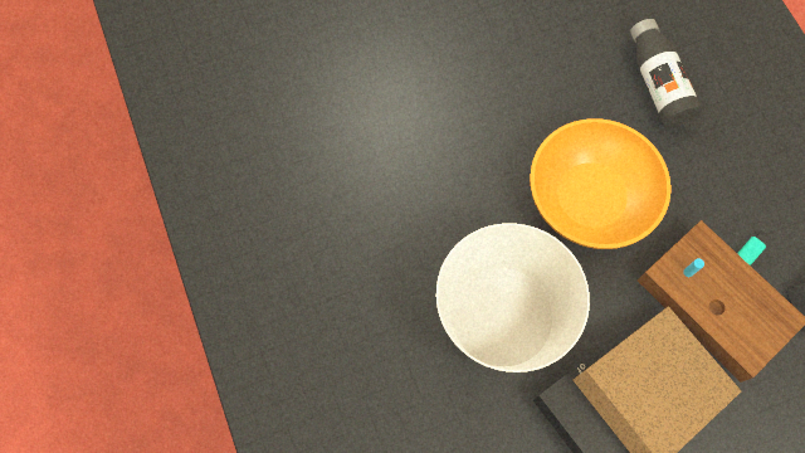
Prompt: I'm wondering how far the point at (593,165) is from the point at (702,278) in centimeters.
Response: 16.9

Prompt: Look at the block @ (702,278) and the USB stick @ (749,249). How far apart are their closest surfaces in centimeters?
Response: 1.0

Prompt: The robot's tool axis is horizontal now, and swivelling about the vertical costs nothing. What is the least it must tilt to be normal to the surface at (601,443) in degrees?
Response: 90

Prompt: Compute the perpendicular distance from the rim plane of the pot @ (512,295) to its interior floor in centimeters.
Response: 8.4

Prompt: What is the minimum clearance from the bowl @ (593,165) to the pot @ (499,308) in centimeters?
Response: 3.4

